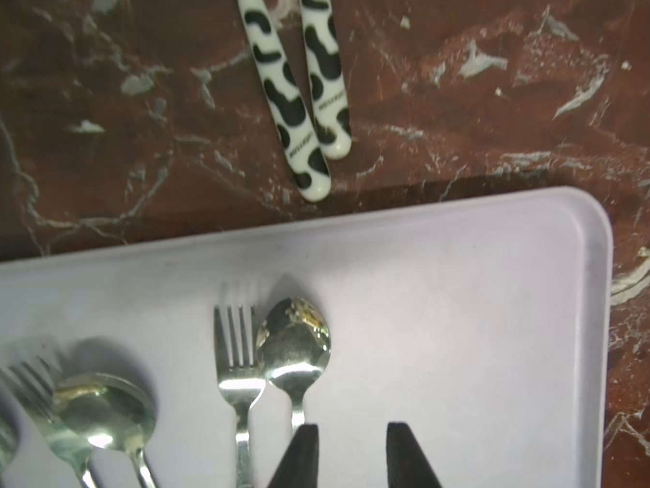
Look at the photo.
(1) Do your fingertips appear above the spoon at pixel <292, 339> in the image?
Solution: no
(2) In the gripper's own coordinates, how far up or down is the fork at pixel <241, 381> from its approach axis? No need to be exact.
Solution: down by 4 cm
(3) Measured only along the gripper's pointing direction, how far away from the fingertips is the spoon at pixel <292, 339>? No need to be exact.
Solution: 5 cm
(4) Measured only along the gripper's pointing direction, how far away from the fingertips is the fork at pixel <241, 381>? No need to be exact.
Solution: 6 cm
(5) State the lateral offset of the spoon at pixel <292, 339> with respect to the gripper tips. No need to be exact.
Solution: left by 3 cm
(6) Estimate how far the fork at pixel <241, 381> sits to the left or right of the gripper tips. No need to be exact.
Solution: left by 6 cm
